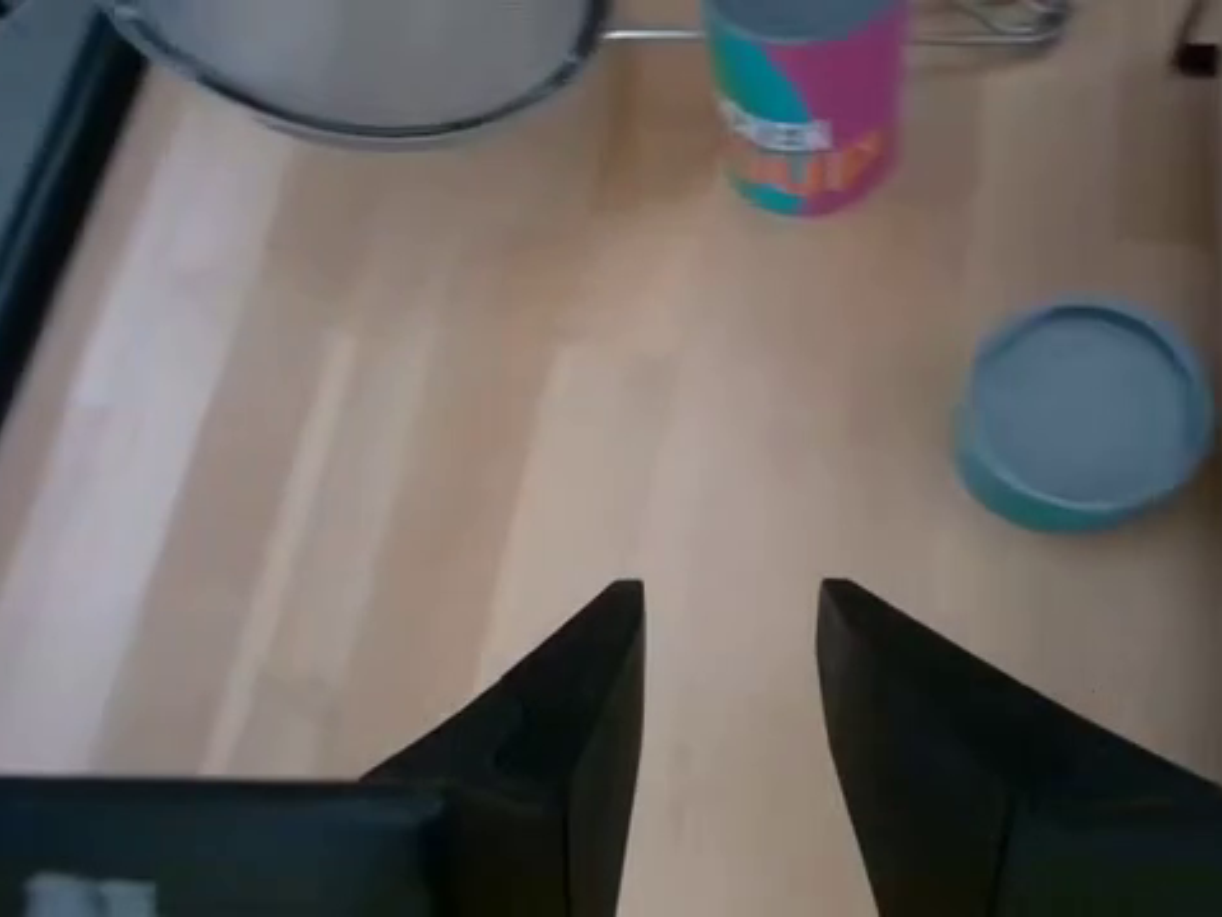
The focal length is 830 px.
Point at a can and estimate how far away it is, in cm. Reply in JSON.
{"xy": [805, 52], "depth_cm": 22.3}
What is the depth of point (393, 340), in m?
0.318
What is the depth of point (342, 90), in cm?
28.9
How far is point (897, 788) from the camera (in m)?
0.079
